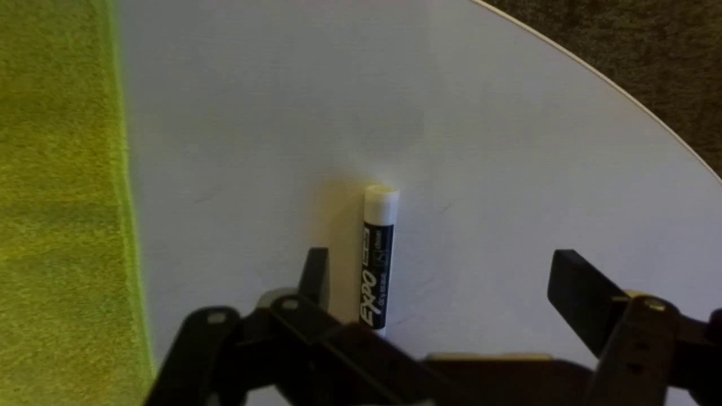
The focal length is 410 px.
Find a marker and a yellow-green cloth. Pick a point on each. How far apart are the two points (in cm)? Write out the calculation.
Marker: at (382, 195), depth ≈ 22.1 cm
Yellow-green cloth: at (74, 343), depth ≈ 22.9 cm
Offset across the image ≈ 18.9 cm
Depth offset = 22.9 - 22.1 = 0.8 cm
Total distance = √(offset across the image² + depth offset²) = √(18.9² + 0.8²) = 18.9 cm
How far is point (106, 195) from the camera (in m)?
0.208
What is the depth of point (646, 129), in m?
0.246
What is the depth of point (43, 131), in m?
0.197
